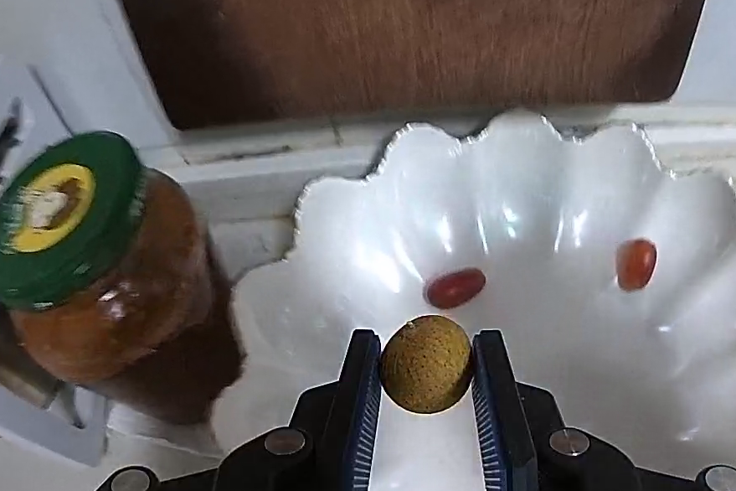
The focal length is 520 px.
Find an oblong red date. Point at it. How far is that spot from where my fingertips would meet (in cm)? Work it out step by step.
Where the fingertips would meet: pixel (424, 347), depth ≈ 13.1 cm
Oblong red date: pixel (452, 289), depth ≈ 27.2 cm
Forward = object depth − fingertip depth = 27.2 − 13.1 = 14.1 cm
Right of the fingertips ≈ 1.5 cm
Down from the fingertips ≈ 0.6 cm
Distance = √(forward² + right² + down²) = √(14.1² + 1.5² + 0.6²) = 14.2 cm
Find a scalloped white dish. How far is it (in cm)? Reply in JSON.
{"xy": [651, 369], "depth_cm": 25.1}
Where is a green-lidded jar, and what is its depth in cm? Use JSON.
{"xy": [94, 259], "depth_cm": 14.9}
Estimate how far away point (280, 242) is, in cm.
32.1
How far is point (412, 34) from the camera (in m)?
0.217
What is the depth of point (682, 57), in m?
0.225
